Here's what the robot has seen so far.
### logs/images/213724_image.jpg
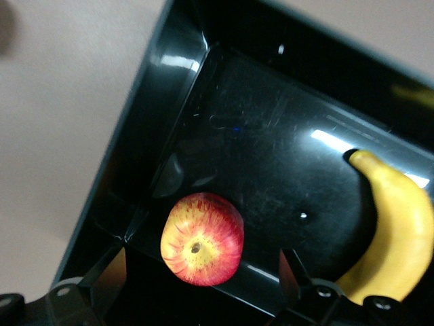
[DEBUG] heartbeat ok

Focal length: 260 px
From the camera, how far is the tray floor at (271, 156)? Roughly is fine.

Roughly 25 cm.

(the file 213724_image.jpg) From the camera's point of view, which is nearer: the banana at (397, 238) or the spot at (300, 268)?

The spot at (300, 268).

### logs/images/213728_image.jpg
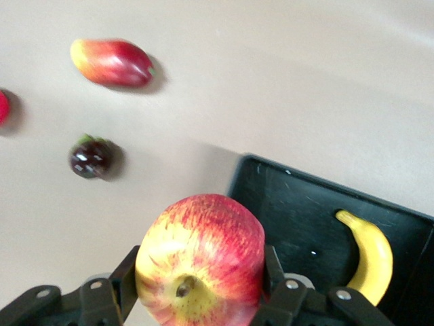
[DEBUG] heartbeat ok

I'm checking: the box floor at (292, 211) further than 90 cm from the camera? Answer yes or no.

No.

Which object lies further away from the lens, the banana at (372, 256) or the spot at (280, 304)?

The banana at (372, 256).

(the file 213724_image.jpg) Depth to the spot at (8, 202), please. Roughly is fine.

Roughly 28 cm.

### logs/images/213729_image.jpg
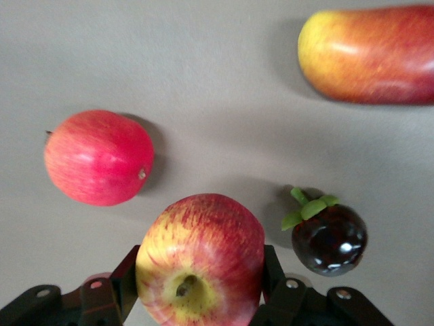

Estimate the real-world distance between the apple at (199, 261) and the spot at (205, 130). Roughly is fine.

Roughly 14 cm.

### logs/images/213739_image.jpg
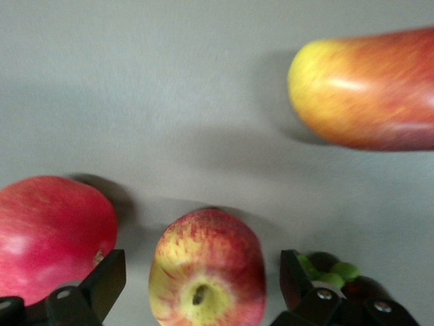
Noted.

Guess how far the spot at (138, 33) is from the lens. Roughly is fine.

Roughly 18 cm.

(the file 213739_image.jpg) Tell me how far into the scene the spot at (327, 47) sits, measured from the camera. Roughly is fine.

Roughly 13 cm.

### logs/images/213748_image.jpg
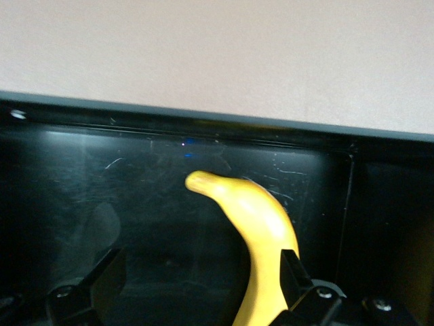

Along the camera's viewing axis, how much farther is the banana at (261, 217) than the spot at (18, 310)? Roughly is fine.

Roughly 10 cm.

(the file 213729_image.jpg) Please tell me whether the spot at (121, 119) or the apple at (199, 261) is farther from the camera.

The spot at (121, 119).

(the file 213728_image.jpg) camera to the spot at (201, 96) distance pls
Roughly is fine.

Roughly 40 cm.

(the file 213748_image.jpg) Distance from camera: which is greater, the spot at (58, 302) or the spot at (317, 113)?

The spot at (317, 113).

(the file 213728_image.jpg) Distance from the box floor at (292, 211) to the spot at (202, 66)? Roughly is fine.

Roughly 26 cm.

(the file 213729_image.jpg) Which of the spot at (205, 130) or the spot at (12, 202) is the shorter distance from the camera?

The spot at (205, 130).

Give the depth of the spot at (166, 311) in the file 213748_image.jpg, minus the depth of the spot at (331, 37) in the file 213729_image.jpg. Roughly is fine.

6 cm.

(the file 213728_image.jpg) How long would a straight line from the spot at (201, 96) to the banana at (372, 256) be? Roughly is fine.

Roughly 34 cm.

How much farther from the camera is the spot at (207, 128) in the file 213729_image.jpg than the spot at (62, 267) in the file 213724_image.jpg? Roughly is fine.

7 cm.

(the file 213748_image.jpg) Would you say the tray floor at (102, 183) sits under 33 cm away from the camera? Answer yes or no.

Yes.

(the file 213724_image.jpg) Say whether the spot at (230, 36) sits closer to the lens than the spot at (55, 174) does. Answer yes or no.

Yes.

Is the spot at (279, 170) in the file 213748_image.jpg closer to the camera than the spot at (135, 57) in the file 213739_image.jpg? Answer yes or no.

No.

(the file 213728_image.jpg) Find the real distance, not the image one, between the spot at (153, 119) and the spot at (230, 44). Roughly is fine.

Roughly 16 cm.

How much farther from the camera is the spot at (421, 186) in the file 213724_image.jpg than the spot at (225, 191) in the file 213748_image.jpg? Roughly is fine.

4 cm.

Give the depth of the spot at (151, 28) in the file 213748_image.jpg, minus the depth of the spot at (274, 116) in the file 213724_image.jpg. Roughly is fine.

-3 cm.

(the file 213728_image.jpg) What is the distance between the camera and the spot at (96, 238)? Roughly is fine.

Roughly 44 cm.

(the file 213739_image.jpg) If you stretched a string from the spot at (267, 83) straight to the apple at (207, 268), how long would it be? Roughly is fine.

Roughly 12 cm.

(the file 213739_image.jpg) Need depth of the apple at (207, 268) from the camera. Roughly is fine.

Roughly 13 cm.

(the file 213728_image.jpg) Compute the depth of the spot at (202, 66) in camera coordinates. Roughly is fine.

Roughly 40 cm.

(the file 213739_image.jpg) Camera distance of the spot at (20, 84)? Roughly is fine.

Roughly 19 cm.

